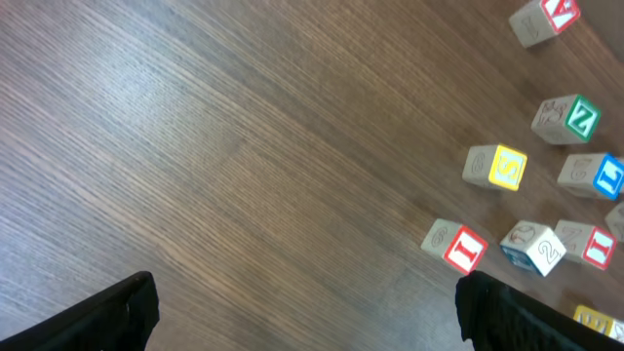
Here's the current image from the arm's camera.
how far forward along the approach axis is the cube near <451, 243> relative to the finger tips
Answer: ~11.9 centimeters
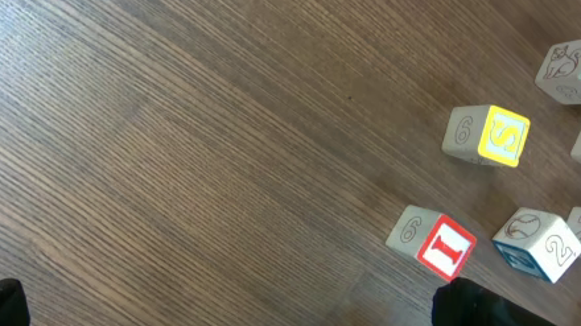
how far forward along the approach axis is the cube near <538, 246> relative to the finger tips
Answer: ~13.1 centimeters
